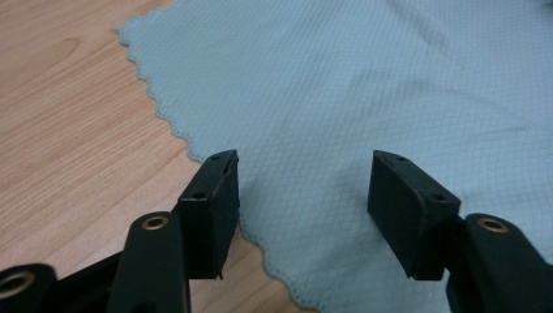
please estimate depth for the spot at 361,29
0.150 m

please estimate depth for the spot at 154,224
0.065 m

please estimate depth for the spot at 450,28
0.149 m

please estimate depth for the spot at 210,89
0.134 m

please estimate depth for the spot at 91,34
0.154 m

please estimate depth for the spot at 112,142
0.122 m

